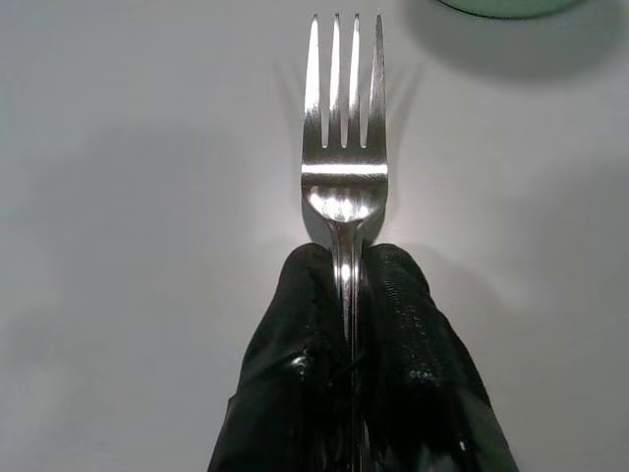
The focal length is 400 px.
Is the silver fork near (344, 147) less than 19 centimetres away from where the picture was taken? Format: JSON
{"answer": true}
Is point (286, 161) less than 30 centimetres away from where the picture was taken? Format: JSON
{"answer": true}
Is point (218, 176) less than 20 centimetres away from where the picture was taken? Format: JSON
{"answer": true}
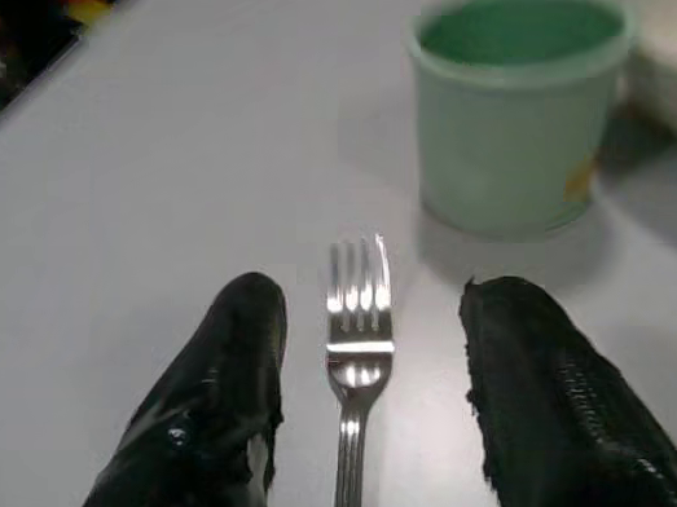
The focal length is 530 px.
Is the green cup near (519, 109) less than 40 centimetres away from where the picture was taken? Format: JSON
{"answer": true}
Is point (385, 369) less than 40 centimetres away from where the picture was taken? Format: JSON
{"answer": true}
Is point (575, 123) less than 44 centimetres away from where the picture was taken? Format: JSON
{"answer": true}
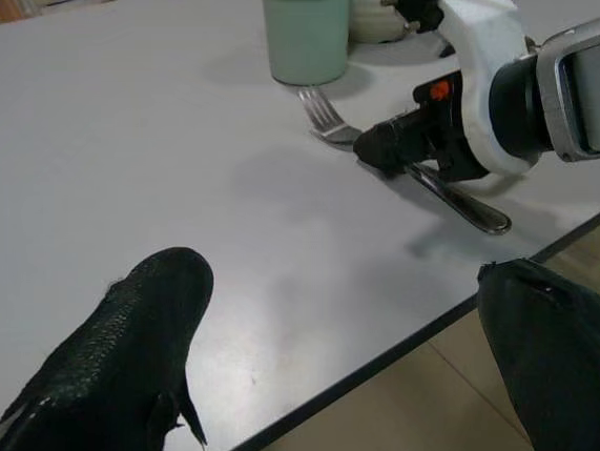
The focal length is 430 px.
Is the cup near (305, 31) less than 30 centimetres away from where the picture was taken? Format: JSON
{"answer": false}
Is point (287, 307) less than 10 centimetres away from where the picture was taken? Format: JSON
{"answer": false}
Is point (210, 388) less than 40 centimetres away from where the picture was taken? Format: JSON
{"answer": true}
